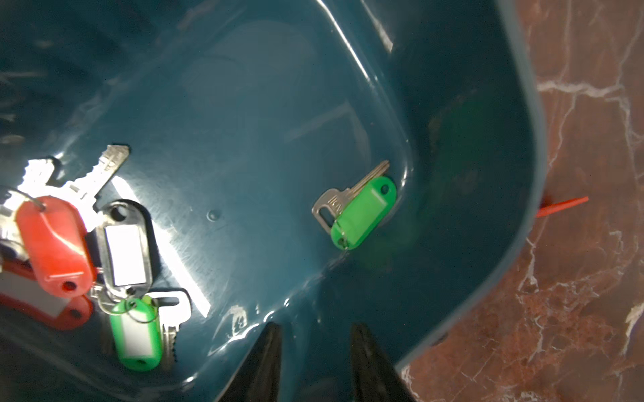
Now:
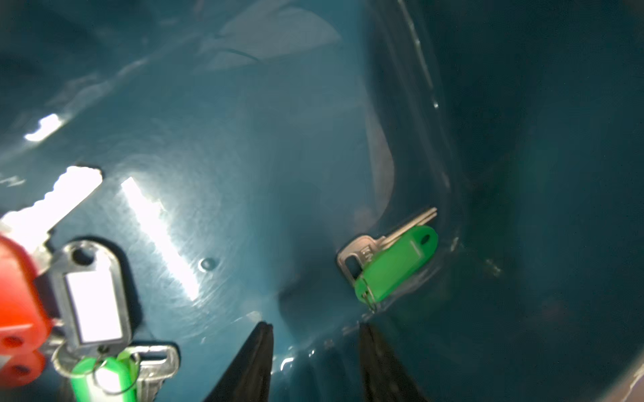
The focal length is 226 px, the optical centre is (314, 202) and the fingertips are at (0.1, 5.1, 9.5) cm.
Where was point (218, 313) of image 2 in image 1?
[224, 259]
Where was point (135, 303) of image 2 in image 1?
[155, 253]
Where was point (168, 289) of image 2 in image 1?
[185, 238]
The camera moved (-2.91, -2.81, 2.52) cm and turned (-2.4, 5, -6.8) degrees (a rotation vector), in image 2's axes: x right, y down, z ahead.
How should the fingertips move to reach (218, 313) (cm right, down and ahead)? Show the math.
Same point in image 1: (224, 259)
Lens distortion: small
Without the rotation = (224, 259) rotated by (2.4, -5, 6.8) degrees = (195, 239)
Disparity in y = 239 - 313 = -74 px
Pixels from centre = 239 - 202 = 37 px
Depth = (focal length · move down - pixels from centre · move ahead) / disparity = (226 · (-2.81) - 37 · 2.52) / (-74) = (-635.06 - 93.24) / (-74) = -728.3 / (-74) = 9.8 cm
Right of the camera ≈ -4.2 cm
Down from the camera ≈ 4.5 cm
Offset = (right, down, depth) - fingertips = (-4.2, 4.5, 9.8) - (0.1, 5.1, 9.5) = (-4.3, -0.6, 0.3) cm
Is that point where the fingertips would close? maybe
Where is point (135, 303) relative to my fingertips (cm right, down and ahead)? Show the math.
Same point in image 1: (155, 253)
Lens distortion: small
Without the rotation = (155, 253) rotated by (2.4, -5, 6.8) degrees = (120, 225)
Disparity in y = 225 - 303 = -78 px
Pixels from centre = 225 - 202 = 23 px
Depth = (focal length · move down - pixels from centre · move ahead) / disparity = (226 · (-2.81) - 23 · 2.52) / (-78) = (-635.06 - 57.96) / (-78) = -693.02 / (-78) = 8.9 cm
Right of the camera ≈ -7.0 cm
Down from the camera ≈ 3.7 cm
Offset = (right, down, depth) - fingertips = (-7.0, 3.7, 8.9) - (0.1, 5.1, 9.5) = (-7.1, -1.4, -0.6) cm
Is that point where the fingertips would close? no
